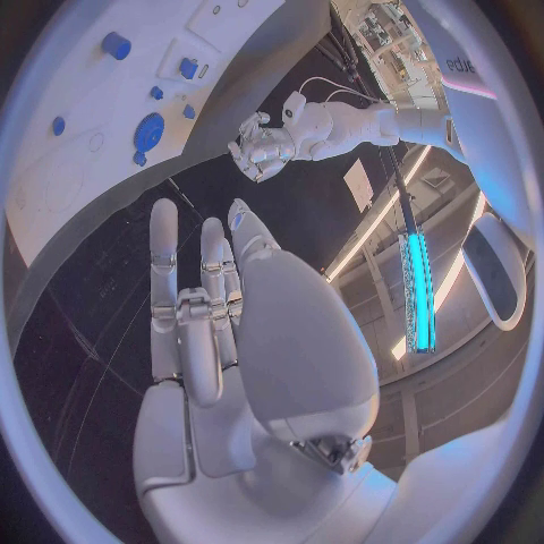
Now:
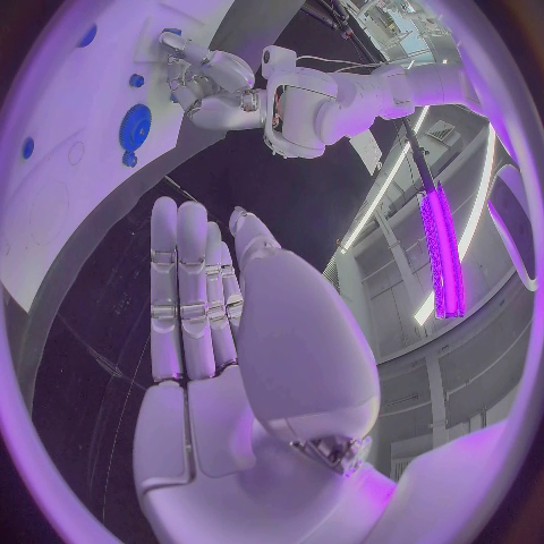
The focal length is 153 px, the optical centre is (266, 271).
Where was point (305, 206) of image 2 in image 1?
[294, 232]
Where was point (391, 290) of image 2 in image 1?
[372, 324]
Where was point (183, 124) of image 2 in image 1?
[190, 136]
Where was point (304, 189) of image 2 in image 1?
[295, 215]
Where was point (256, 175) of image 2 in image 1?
[252, 193]
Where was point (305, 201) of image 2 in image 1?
[295, 226]
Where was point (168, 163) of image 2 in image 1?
[172, 167]
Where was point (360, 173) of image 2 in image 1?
[351, 209]
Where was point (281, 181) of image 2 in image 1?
[275, 204]
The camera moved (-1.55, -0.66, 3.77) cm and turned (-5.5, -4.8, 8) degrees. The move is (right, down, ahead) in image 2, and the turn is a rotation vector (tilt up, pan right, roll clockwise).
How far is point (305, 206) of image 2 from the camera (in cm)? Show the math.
Same point in image 1: (294, 232)
Lens distortion: too large to triangulate
Depth by eye ≈ 103.8 cm
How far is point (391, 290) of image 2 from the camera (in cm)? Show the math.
Same point in image 1: (372, 324)
Lens distortion: too large to triangulate
Depth by eye ≈ 218.9 cm
